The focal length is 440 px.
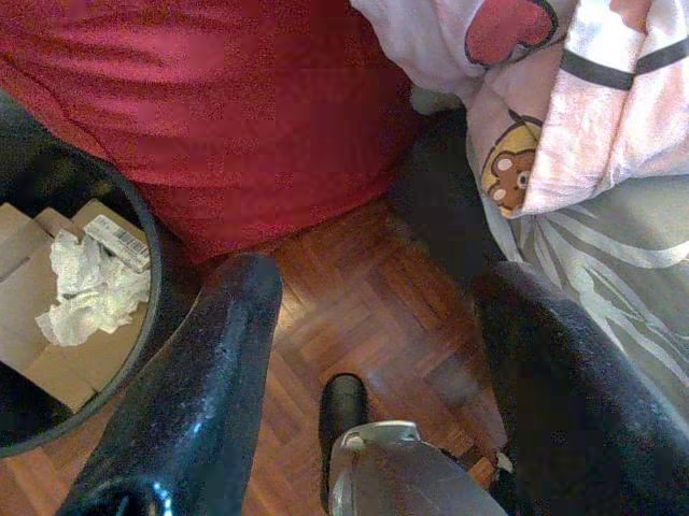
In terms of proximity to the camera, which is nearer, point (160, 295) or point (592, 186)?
point (592, 186)

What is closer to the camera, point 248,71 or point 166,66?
point 166,66

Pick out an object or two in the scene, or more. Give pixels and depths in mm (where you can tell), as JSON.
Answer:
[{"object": "black waste bin", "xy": [145, 290]}, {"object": "parquet floor", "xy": [355, 301], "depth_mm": 673}]

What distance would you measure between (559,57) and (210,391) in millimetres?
292

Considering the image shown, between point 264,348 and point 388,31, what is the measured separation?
0.278m

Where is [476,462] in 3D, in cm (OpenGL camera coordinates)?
(19.5, -30.3, -63.8)

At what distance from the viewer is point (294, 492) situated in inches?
24.00

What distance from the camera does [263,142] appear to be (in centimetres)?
42.3

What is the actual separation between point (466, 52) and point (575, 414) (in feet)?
0.985

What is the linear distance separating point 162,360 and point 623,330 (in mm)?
424

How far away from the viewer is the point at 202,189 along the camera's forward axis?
1.498ft

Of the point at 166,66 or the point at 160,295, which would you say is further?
the point at 160,295

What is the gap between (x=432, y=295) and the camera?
681 millimetres

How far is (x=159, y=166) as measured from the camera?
1.300 feet

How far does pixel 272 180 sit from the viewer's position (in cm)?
49.2

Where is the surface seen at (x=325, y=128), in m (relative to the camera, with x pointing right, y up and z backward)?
(-0.019, 0.134, -0.448)

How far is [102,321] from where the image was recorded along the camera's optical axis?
0.521 meters

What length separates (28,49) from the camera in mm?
277
